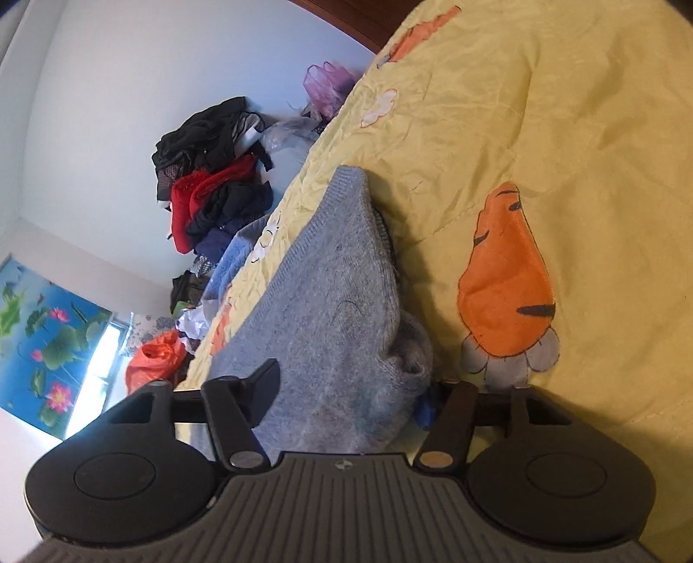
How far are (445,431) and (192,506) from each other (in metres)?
0.06

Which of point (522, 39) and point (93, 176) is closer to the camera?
point (522, 39)

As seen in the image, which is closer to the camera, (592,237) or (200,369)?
(592,237)

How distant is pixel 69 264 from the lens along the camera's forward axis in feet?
7.25

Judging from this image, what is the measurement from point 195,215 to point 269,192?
0.42m

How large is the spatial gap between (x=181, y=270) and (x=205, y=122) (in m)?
1.50

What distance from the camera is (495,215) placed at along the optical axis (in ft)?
0.45

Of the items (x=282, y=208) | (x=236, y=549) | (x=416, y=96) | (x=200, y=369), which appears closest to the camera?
(x=236, y=549)

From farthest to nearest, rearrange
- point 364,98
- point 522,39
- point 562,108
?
point 364,98 > point 522,39 > point 562,108

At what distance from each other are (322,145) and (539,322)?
0.47 m

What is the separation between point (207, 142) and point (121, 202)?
3.875 feet

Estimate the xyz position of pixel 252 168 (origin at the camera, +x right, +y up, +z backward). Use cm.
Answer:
(-50.6, 68.4, -168.7)

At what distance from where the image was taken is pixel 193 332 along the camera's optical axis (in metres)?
0.88

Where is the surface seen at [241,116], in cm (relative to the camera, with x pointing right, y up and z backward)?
(-64.6, 110.0, -177.6)

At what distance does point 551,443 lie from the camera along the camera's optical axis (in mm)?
55

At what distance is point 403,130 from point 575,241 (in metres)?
0.21

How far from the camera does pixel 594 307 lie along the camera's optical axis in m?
0.08

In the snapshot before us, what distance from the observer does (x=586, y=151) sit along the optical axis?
99 millimetres

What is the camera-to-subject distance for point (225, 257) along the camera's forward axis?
0.89 m

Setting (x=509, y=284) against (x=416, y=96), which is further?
(x=416, y=96)

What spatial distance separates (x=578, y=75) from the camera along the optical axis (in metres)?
0.11

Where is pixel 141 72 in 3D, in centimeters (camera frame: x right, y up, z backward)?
(-140.8, 151.6, -154.4)

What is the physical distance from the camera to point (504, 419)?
3.05 inches
